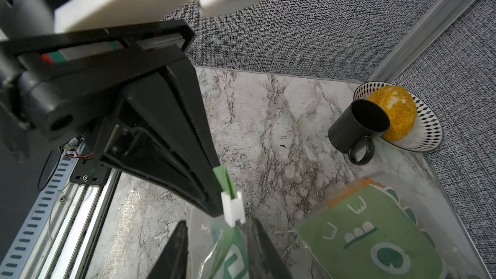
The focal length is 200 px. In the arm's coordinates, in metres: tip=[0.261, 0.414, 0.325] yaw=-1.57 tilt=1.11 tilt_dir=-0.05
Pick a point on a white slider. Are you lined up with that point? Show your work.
White slider: pixel (232, 205)
Going straight down, the gripper lands at: (203, 265)
Offset right in the image ≈ 0.006 m
Offset up in the image ≈ 0.010 m
Image right, in the arm's axes = (cos(yaw), sin(yaw)) = (cos(-1.57), sin(-1.57)) = (0.001, -1.000)
Image up, in the arm's axes = (-sin(yaw), cos(yaw)) = (1.000, 0.001)
Move = offset right × image right + offset up × image up = 0.006 × (0.001, -1.000) + 0.010 × (1.000, 0.001) = (0.010, -0.006) m
Goal = tip + move = (0.261, 0.414) + (0.010, -0.006) = (0.271, 0.408) m
Length of the move = √(0.010² + (-0.006)²) = 0.012 m
Lined up (within 0.02 m)? 0.012 < 0.02, so yes
